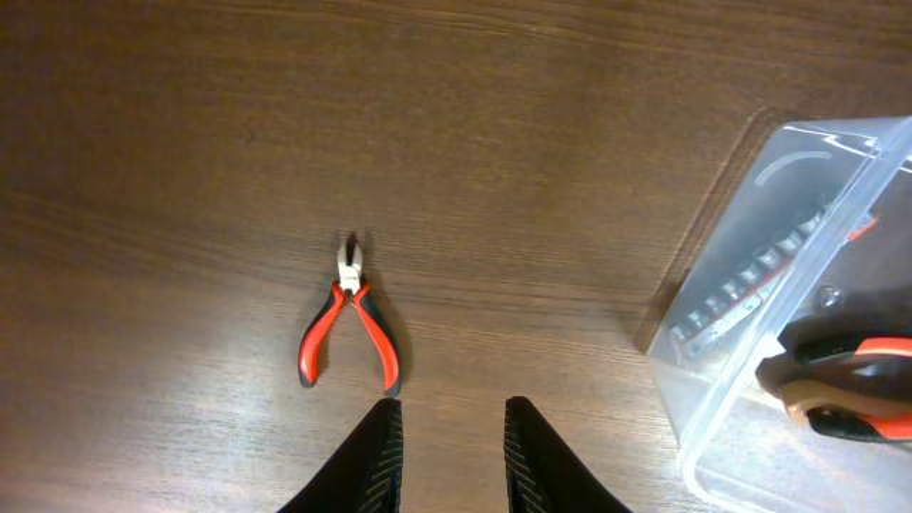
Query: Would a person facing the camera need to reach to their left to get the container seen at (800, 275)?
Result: yes
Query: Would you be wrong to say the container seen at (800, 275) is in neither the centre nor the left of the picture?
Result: no
